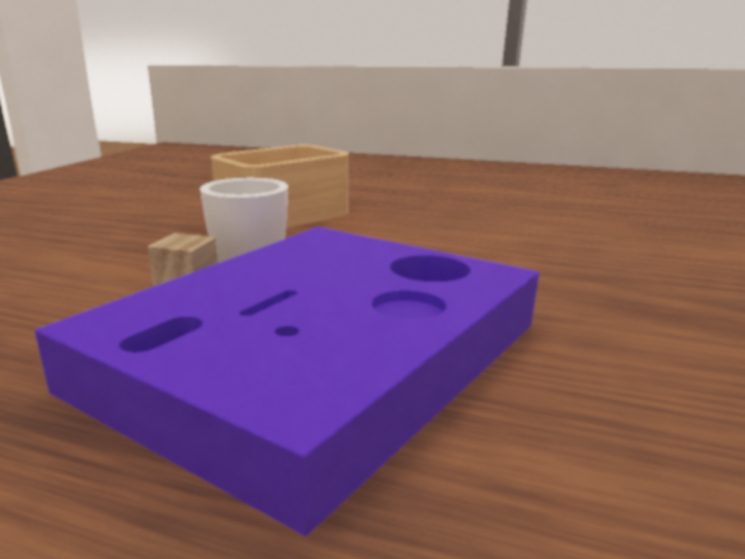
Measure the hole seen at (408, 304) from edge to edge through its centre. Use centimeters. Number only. 3.1
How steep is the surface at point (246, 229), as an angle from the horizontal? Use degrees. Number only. 84
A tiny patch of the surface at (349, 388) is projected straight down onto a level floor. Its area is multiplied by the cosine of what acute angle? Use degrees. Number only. 0
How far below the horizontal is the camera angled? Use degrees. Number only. 20
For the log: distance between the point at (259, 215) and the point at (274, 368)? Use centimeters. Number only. 18.0
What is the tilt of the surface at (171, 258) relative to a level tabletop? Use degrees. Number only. 89
